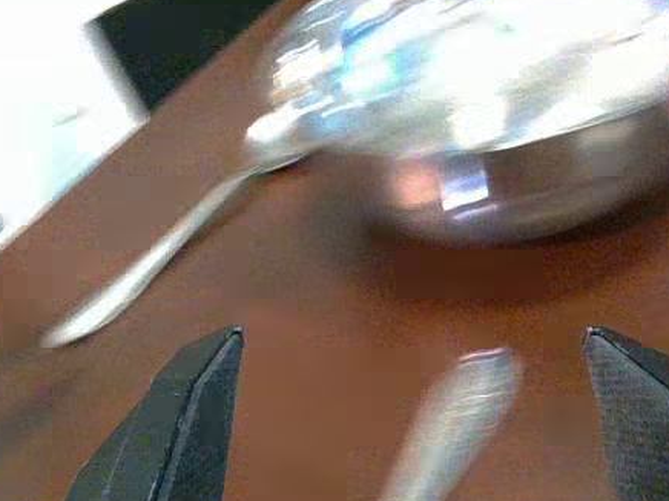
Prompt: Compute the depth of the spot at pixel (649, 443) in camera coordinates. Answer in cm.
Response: about 8.4 centimeters

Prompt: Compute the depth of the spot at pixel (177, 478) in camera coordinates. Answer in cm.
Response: about 7.3 centimeters

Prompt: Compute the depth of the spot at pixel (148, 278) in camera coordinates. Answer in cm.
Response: about 28.4 centimeters

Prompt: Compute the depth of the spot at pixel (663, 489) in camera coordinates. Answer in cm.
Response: about 8.0 centimeters

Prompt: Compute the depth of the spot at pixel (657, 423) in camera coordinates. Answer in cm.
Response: about 8.2 centimeters

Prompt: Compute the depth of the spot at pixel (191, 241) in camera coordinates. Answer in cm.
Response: about 29.6 centimeters

